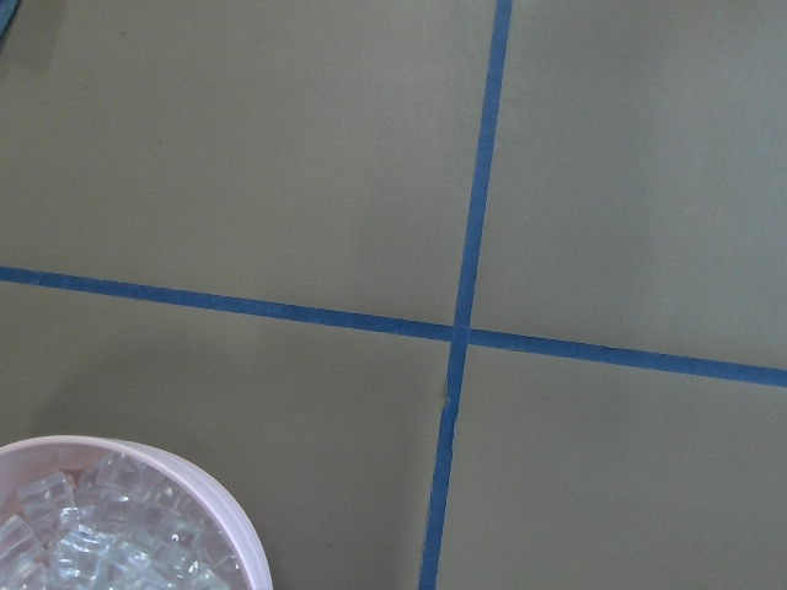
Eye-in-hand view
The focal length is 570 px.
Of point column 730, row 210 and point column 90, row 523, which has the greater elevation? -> point column 90, row 523
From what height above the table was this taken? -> roughly 358 mm
